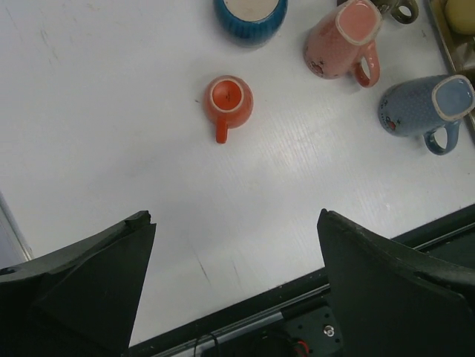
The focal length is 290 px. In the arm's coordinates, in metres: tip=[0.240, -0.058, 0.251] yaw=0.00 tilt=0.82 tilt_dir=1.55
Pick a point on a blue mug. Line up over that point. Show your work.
Blue mug: at (251, 21)
Going straight down, the gripper lands at: (235, 183)
Gap right in the picture ≈ 0.018 m
Gap up in the picture ≈ 0.177 m
Picture right, in the arm's axes = (cos(yaw), sin(yaw)) = (cos(0.00), sin(0.00)) = (1.000, 0.000)
Picture up, in the arm's axes = (-sin(yaw), cos(yaw)) = (0.000, 1.000)
Move = gap right × picture right + gap up × picture up = 0.018 × (1.000, 0.000) + 0.177 × (0.000, 1.000) = (0.018, 0.177) m
Target = tip + move = (0.240, -0.058) + (0.018, 0.177) = (0.258, 0.119) m
Distance to move = √(0.018² + 0.177²) = 0.178 m
Already lined up (within 0.02 m)? 0.178 ≥ 0.02, so no
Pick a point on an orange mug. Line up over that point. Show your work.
Orange mug: at (228, 102)
Going straight down, the gripper lands at: (235, 183)
Gap right in the picture ≈ -0.007 m
Gap up in the picture ≈ 0.094 m
Picture right, in the arm's axes = (cos(yaw), sin(yaw)) = (cos(0.00), sin(0.00)) = (1.000, 0.000)
Picture up, in the arm's axes = (-sin(yaw), cos(yaw)) = (0.000, 1.000)
Move = gap right × picture right + gap up × picture up = -0.007 × (1.000, 0.000) + 0.094 × (0.000, 1.000) = (-0.007, 0.094) m
Target = tip + move = (0.240, -0.058) + (-0.007, 0.094) = (0.233, 0.036) m
Distance to move = √((-0.007)² + 0.094²) = 0.094 m
Already lined up (within 0.02 m)? 0.094 ≥ 0.02, so no
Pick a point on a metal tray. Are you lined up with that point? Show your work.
Metal tray: at (459, 46)
Going straight down, the gripper lands at: (235, 183)
Gap right in the picture ≈ 0.284 m
Gap up in the picture ≈ 0.173 m
Picture right, in the arm's axes = (cos(yaw), sin(yaw)) = (cos(0.00), sin(0.00)) = (1.000, 0.000)
Picture up, in the arm's axes = (-sin(yaw), cos(yaw)) = (0.000, 1.000)
Move = gap right × picture right + gap up × picture up = 0.284 × (1.000, 0.000) + 0.173 × (0.000, 1.000) = (0.284, 0.173) m
Target = tip + move = (0.240, -0.058) + (0.284, 0.173) = (0.524, 0.115) m
Distance to move = √(0.284² + 0.173²) = 0.333 m
Lined up (within 0.02 m)? 0.333 ≥ 0.02, so no
